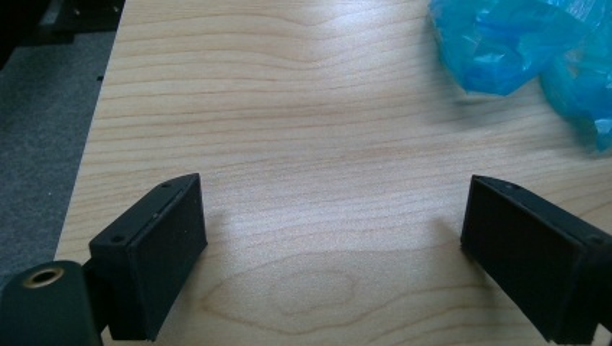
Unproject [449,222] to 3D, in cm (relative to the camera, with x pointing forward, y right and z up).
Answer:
(10.3, 4.8, -1.6)

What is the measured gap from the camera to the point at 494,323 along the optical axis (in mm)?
89

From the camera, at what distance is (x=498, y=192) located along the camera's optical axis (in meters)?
0.076

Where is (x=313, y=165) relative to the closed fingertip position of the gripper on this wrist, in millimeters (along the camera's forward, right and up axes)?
(0, -7, 10)

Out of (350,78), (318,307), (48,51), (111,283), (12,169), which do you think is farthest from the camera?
(48,51)

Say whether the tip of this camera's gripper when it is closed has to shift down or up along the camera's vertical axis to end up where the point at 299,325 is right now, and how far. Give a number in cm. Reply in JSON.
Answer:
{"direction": "down", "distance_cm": 3.6}

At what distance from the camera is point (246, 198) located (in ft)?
0.355

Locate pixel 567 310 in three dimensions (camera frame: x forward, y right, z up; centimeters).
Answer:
(6.0, 5.1, -2.7)

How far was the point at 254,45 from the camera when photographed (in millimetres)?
143

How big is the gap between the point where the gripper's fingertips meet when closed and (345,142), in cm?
2.1

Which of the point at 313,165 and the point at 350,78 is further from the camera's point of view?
the point at 350,78

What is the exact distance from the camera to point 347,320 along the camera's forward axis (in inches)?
3.54

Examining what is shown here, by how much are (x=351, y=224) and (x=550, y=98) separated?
10.1 centimetres

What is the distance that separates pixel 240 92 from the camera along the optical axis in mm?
130

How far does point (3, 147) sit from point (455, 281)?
4.034ft

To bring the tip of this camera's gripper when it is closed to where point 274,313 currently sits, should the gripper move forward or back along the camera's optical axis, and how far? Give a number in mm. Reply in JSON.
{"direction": "back", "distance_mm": 23}

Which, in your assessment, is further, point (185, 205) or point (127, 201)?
point (127, 201)

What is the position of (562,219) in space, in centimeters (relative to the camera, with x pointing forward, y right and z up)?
(6.5, 5.3, -1.0)

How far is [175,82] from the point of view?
5.22 inches

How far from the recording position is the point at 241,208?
0.349 ft

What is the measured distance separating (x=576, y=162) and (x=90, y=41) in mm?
1400

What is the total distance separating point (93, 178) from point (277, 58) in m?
0.088

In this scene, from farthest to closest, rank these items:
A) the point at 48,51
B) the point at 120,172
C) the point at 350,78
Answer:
the point at 48,51 > the point at 350,78 > the point at 120,172

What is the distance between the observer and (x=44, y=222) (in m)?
0.796

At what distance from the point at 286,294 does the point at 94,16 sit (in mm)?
1422

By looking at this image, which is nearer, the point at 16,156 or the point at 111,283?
the point at 111,283

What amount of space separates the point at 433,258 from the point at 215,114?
95 mm
